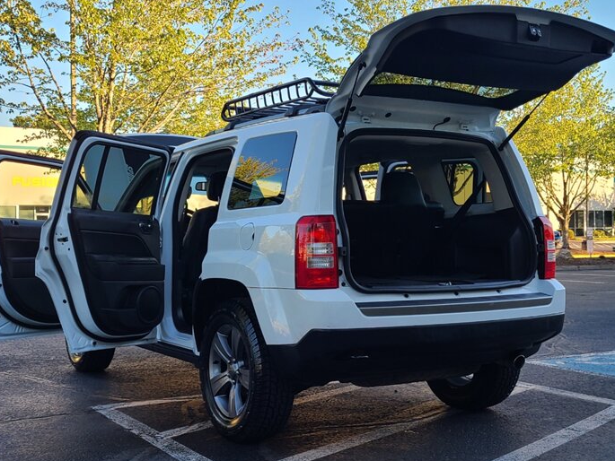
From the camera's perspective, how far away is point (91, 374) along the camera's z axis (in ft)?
21.5

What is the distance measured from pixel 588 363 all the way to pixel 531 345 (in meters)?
2.94

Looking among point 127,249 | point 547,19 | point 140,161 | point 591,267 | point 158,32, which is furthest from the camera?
point 591,267

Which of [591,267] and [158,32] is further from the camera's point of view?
[591,267]

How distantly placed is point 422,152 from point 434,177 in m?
0.30

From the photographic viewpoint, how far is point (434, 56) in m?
4.08

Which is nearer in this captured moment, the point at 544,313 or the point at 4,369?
the point at 544,313

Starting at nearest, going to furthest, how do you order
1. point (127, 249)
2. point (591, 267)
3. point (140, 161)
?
point (127, 249)
point (140, 161)
point (591, 267)

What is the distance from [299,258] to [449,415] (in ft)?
6.90

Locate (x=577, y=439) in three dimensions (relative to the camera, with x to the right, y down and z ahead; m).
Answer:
(1.72, 1.33, 4.52)

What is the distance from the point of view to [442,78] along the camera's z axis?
4379mm

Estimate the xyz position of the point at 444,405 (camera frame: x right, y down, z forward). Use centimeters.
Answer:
(106, 136, 546)

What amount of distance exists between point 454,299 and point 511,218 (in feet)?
3.41

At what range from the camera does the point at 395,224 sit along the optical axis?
5.32 metres

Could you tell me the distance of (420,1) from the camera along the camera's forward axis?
69.2ft

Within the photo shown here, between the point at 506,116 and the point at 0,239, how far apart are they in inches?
765

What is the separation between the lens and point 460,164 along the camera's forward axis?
5.32 meters

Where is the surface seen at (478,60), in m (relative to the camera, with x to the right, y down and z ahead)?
(1.02, -1.01, 4.20)

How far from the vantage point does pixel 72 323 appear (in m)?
4.62

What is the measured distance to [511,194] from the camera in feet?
15.9

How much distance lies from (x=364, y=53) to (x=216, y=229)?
1.53 metres

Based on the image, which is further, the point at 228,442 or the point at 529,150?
the point at 529,150

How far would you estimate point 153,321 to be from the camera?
4820 mm
